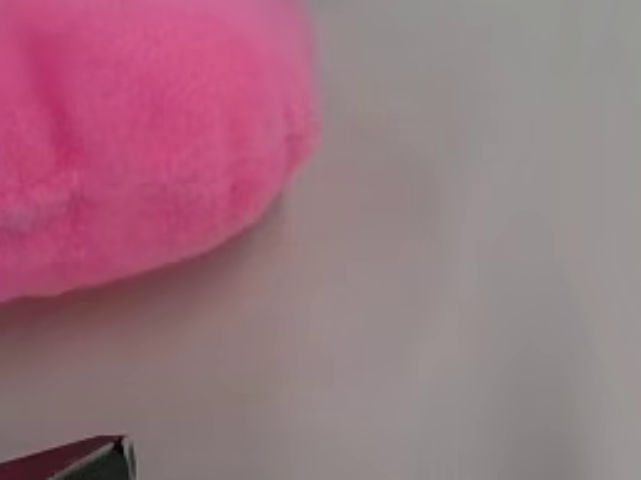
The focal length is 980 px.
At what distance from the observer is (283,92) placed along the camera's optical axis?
15.5 centimetres

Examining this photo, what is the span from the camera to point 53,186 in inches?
5.40

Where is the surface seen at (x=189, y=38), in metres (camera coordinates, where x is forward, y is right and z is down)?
(0.144, -0.018, -0.028)

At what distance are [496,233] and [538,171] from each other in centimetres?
1.9

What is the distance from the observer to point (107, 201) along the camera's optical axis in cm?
14.2

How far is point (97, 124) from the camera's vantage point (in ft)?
0.454

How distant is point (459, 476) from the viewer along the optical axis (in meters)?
0.166

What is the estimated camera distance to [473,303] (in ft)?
0.613

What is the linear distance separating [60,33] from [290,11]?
0.133ft

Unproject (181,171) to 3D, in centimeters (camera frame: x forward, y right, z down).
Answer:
(14.5, -2.0, -0.9)

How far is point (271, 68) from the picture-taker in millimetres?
153

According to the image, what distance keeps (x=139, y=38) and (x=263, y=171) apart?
0.027m

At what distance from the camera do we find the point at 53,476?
0.083m

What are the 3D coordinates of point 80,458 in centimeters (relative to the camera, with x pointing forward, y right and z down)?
(9.1, -2.2, 2.0)

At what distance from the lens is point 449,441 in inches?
6.68
